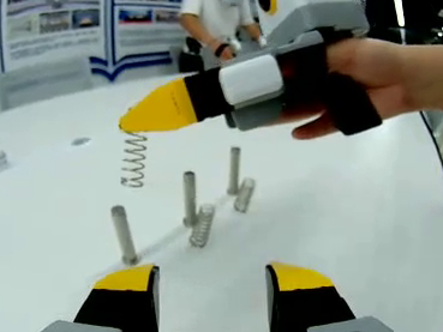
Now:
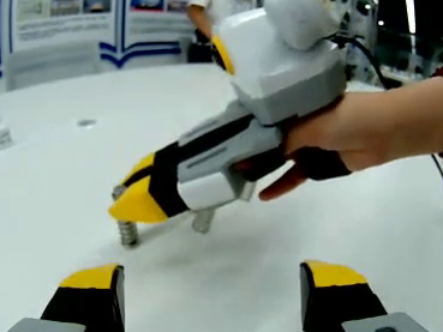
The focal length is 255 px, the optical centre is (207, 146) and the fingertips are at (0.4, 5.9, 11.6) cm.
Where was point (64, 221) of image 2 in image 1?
[66, 241]
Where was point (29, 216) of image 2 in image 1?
[31, 238]
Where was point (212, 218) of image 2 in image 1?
[210, 230]
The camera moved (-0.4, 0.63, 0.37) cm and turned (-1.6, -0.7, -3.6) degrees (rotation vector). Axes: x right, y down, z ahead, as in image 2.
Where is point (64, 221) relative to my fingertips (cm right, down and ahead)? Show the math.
In image 1: (66, 241)
Lens distortion: too large to triangulate
Estimated depth: about 21.7 cm
Right of the camera: about -14.3 cm
Down from the camera: about 7.4 cm
Offset = (right, down, depth) - fingertips = (-14.3, 7.4, 21.7) - (0.4, 5.9, 11.6) = (-14.7, 1.5, 10.1) cm
Between the fingers? no
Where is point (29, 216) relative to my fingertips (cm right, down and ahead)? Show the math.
In image 1: (31, 238)
Lens distortion: too large to triangulate
Estimated depth: about 21.2 cm
Right of the camera: about -18.7 cm
Down from the camera: about 7.3 cm
Offset = (right, down, depth) - fingertips = (-18.7, 7.3, 21.2) - (0.4, 5.9, 11.6) = (-19.1, 1.4, 9.6) cm
Between the fingers? no
